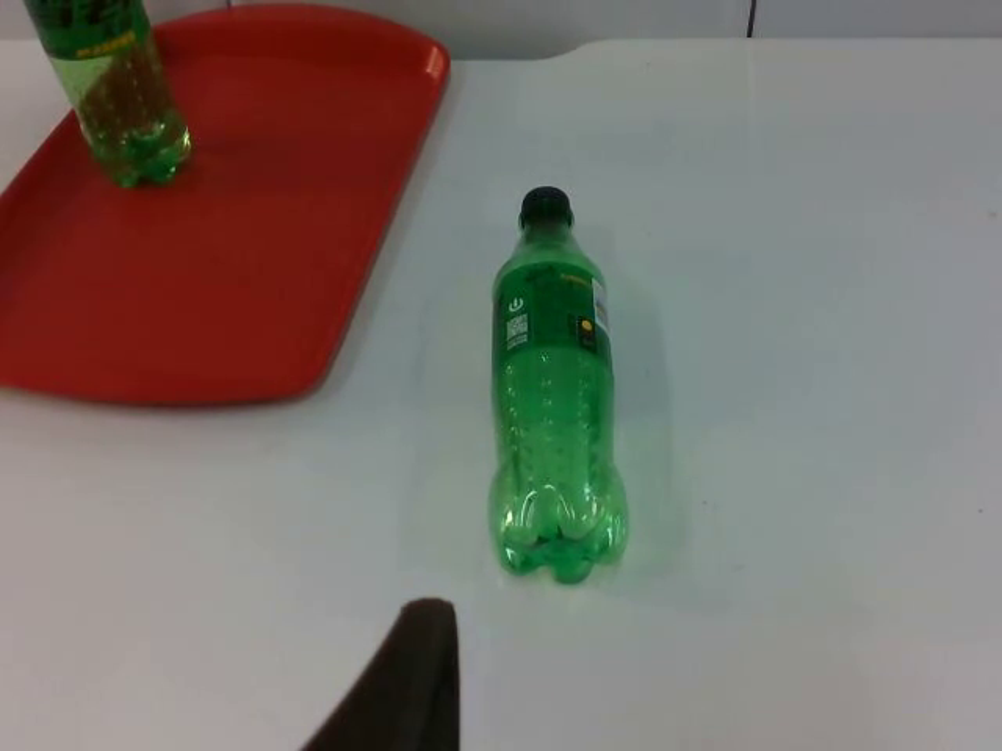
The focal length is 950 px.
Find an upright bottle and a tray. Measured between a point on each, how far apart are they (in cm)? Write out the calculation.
Upright bottle: at (113, 85), depth ≈ 58.5 cm
Tray: at (205, 266), depth ≈ 58.9 cm
Gap across the image ≈ 12.2 cm
Depth gap = 58.9 - 58.5 = 0.4 cm
Total distance = √(gap across the image² + depth gap²) = √(12.2² + 0.4²) = 12.2 cm
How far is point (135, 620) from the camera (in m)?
0.439
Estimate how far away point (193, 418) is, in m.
0.514
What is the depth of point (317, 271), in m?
0.580
